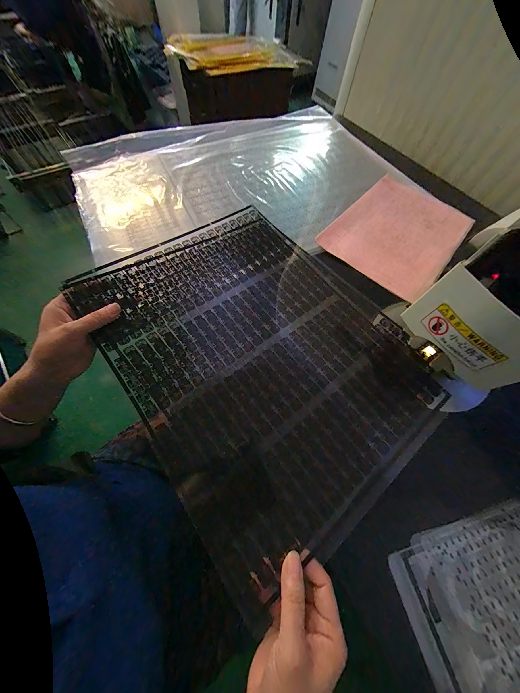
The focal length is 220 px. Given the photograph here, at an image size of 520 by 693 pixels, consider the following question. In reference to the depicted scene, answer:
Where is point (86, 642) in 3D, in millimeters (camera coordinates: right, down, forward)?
(-203, 347, 261)

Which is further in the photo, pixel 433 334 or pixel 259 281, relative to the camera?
pixel 259 281

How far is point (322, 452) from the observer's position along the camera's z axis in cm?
26.7

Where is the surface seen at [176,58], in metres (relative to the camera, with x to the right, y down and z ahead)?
(-0.466, -1.601, 1.238)

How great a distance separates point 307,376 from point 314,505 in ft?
0.482

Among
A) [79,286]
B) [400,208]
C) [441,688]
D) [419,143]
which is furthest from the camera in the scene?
[419,143]

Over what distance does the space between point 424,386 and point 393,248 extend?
0.875ft

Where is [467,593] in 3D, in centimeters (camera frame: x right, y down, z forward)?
(20.3, 24.2, 21.8)

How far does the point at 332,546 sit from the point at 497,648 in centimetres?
16.4

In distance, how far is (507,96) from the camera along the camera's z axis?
51.8 cm

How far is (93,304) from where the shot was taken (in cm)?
30.5

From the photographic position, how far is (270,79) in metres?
1.244

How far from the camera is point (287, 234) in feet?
1.381

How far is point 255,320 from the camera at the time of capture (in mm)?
342

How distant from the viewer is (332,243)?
16.31 inches

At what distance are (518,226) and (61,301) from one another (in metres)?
0.479

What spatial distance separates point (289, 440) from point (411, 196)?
0.586 metres

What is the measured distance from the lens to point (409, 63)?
24.15 inches

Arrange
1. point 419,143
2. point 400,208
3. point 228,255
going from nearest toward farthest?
point 228,255 < point 400,208 < point 419,143

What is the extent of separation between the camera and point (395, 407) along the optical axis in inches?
11.60

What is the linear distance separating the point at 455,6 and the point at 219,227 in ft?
2.559

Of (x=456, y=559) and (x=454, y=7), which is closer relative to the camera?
(x=456, y=559)

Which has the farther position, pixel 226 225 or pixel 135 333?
pixel 226 225
